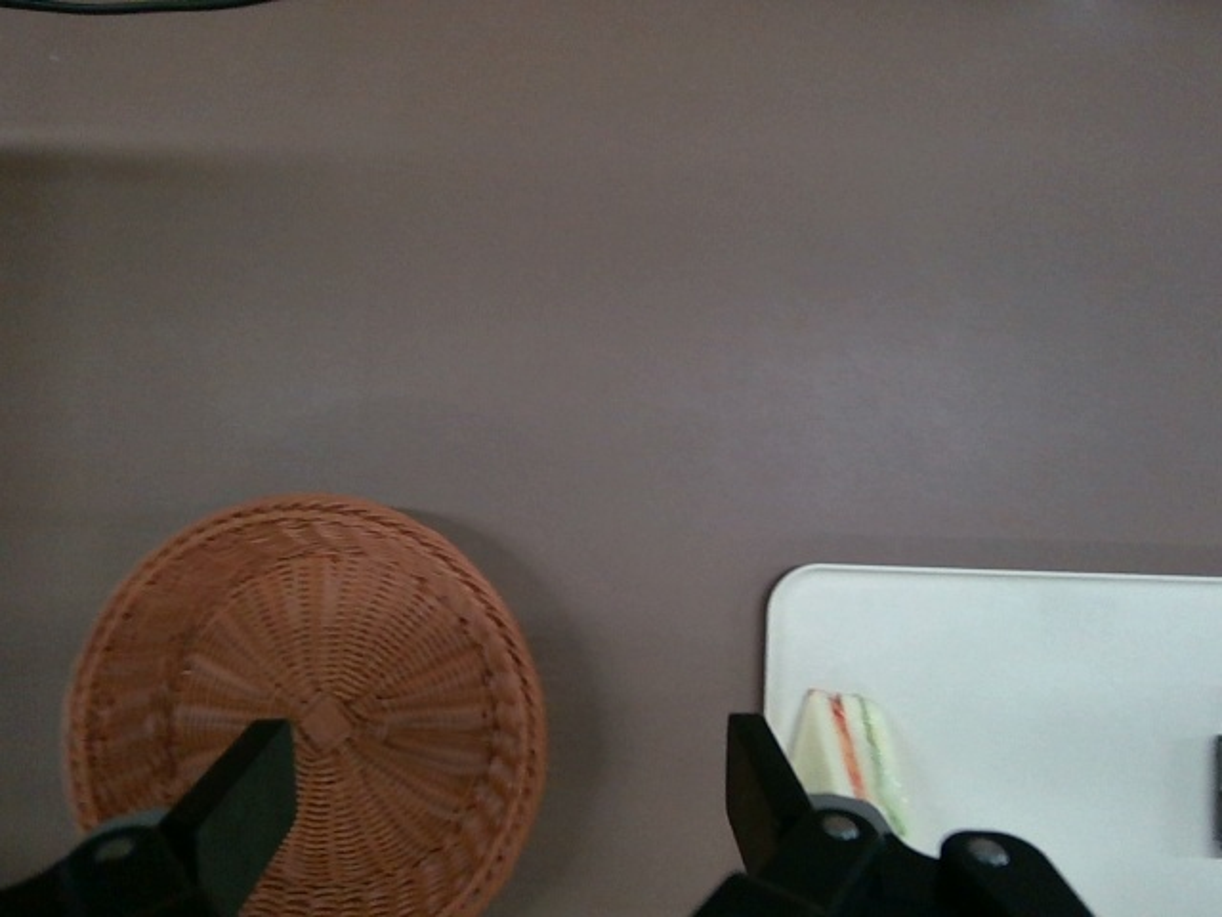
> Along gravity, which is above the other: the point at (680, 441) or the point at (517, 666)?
the point at (517, 666)
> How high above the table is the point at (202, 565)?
3.6 cm
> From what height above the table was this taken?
49.7 cm
